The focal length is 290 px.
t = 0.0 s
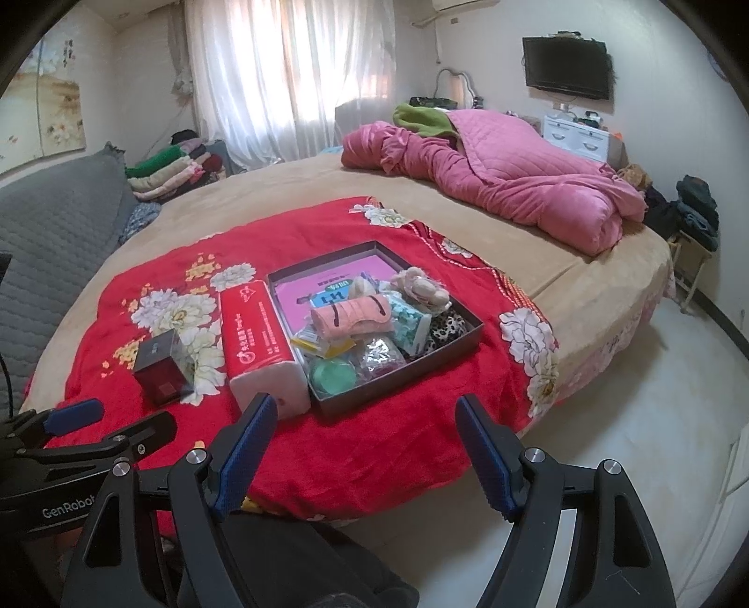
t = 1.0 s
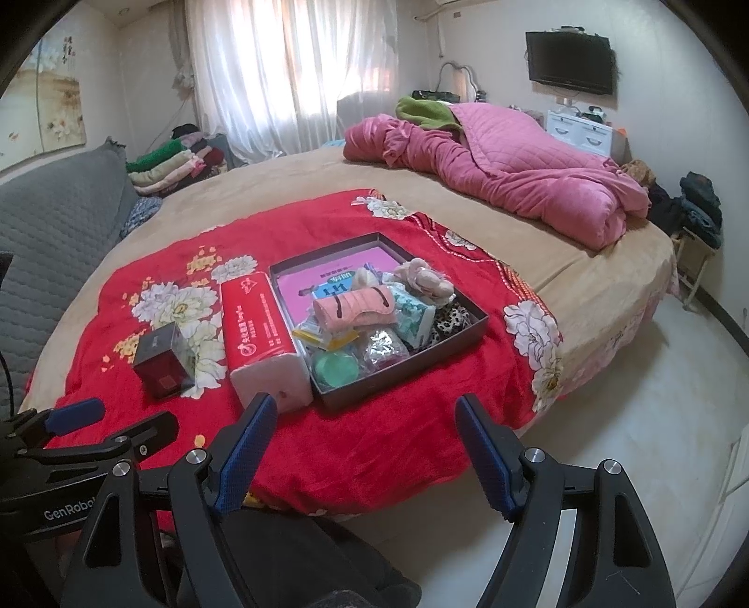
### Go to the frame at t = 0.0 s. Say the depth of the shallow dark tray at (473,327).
Looks like 36.9 centimeters.

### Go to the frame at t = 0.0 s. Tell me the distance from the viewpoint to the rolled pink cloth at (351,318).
That's 30.7 centimeters.

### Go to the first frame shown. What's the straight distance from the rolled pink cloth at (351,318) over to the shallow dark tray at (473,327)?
~17.0 centimeters

